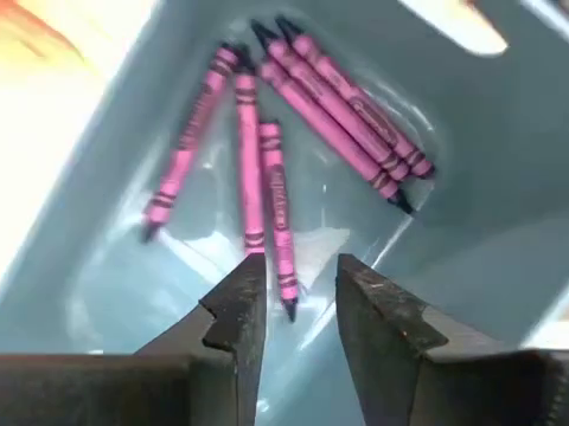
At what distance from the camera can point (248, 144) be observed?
0.531 ft

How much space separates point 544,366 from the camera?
3.9cm

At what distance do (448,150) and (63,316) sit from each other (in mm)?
185

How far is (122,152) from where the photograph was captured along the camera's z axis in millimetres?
146

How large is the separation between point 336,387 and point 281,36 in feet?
0.481

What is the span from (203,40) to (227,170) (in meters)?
0.054

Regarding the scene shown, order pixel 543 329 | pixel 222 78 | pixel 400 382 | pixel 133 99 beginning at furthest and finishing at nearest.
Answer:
pixel 222 78, pixel 133 99, pixel 543 329, pixel 400 382

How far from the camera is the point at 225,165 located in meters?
0.168

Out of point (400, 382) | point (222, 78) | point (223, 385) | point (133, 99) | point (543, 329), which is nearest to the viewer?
point (223, 385)

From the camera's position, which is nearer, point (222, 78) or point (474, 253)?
point (474, 253)

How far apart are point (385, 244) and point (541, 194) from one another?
0.228 feet

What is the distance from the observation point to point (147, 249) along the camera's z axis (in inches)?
6.82

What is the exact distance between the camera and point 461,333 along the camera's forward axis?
66mm

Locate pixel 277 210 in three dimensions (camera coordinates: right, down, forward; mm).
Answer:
(-3, -1, 169)

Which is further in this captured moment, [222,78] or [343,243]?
[343,243]

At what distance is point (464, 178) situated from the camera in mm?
155

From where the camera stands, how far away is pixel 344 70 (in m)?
0.160

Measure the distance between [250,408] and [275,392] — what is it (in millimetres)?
122

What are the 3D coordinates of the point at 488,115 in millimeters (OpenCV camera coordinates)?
(68, -32, 129)

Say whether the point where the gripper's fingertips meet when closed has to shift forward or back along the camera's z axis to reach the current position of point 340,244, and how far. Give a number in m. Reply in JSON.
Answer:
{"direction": "forward", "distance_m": 0.067}

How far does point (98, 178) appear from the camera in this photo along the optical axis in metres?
0.140

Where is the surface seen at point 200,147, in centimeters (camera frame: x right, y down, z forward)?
(-3.6, -2.9, 16.6)

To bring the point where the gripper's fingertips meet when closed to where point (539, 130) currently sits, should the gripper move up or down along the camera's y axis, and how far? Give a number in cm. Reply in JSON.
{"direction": "up", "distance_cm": 4.2}

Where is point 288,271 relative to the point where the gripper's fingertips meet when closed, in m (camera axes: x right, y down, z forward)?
(-0.005, 0.008, 0.064)

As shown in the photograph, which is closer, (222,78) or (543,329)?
(543,329)

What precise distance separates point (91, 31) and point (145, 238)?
0.091 metres

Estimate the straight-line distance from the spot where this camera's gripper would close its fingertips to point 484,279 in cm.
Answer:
6.0
